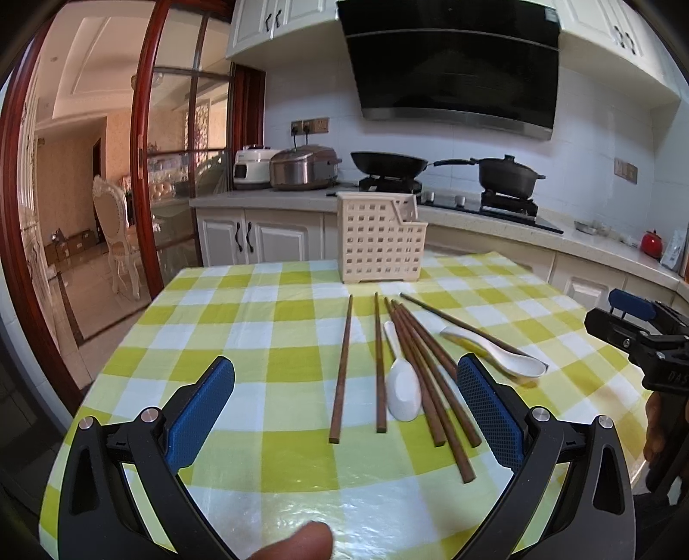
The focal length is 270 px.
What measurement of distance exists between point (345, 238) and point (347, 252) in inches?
1.04

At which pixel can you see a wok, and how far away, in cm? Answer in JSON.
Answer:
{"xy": [388, 163], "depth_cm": 86.8}

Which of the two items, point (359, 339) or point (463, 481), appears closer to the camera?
point (463, 481)

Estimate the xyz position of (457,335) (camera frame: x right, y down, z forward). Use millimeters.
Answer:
(133, 61, 294)

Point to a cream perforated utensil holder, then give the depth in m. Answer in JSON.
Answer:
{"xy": [382, 239], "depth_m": 0.431}

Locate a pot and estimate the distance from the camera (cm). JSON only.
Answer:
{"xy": [508, 175], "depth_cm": 71.2}

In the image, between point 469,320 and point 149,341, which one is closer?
point 149,341

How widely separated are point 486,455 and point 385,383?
0.117 metres

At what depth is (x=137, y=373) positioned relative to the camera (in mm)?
221

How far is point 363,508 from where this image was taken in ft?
0.429

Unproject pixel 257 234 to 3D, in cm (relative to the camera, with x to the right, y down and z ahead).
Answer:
(-36.3, -20.2, 102.3)

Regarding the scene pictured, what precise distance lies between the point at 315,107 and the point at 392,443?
5.226 ft

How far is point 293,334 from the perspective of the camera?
317 millimetres

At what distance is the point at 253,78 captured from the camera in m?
1.275

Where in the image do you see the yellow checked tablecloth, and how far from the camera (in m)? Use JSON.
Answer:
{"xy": [258, 328], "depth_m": 0.326}

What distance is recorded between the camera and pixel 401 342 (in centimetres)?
29.9

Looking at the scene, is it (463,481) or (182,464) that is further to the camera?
(463,481)

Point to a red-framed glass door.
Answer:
(142, 172)

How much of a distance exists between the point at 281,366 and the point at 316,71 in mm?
1610

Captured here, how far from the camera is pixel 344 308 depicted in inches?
14.88

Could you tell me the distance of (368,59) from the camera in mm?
842

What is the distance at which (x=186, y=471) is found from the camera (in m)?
0.137
